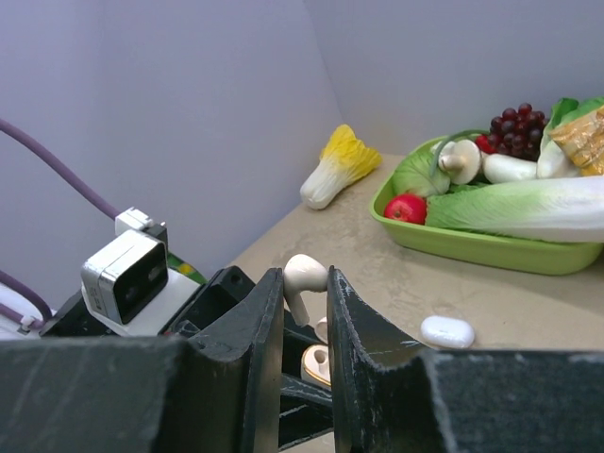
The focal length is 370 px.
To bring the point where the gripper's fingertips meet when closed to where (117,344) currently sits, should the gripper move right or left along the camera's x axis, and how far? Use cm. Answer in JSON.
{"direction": "left", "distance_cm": 1.6}

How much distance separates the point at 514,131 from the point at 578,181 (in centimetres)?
20.9

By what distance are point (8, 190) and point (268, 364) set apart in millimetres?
713

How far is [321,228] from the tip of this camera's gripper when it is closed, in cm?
65.0

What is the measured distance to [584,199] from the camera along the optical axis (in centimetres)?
38.6

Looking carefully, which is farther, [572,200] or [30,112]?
[30,112]

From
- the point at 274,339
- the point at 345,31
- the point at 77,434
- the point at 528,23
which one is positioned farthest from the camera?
the point at 345,31

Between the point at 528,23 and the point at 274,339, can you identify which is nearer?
the point at 274,339

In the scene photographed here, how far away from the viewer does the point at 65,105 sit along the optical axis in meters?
0.61

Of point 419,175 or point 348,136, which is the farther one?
point 348,136

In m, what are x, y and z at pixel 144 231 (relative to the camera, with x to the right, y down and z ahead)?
(-0.102, 0.000, 0.229)

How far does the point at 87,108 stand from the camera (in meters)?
0.63

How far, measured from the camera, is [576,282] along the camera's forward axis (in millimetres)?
477

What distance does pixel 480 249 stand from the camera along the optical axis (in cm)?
51.9

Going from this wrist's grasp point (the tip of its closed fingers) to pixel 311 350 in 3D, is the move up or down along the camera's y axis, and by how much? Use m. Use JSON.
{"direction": "down", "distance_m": 0.054}

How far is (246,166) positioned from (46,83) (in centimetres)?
38.9

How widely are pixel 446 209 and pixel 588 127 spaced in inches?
7.63

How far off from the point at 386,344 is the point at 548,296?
503mm

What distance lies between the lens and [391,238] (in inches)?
27.02

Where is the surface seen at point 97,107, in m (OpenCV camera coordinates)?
(-0.368, -0.217, 0.638)

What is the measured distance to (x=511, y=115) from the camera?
1.943 ft

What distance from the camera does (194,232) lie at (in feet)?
2.63

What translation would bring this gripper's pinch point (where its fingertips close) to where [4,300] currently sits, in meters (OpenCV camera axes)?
(-0.254, 0.039, 0.157)

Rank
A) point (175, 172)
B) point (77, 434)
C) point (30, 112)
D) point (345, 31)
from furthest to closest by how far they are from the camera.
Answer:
point (345, 31) → point (175, 172) → point (30, 112) → point (77, 434)

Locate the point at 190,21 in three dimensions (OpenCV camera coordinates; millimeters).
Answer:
(-226, -400, 697)

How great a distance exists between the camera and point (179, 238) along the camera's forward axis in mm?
785
